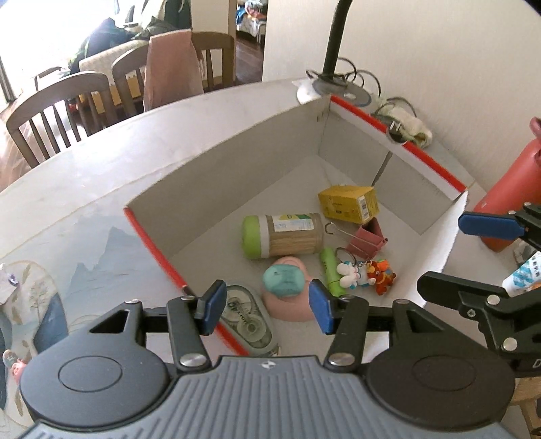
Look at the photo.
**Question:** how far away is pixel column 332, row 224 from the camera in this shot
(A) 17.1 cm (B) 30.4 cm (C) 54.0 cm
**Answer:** B

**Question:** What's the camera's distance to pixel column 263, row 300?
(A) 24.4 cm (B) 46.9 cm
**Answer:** A

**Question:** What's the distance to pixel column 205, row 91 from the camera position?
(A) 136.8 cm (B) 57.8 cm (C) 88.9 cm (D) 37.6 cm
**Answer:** C

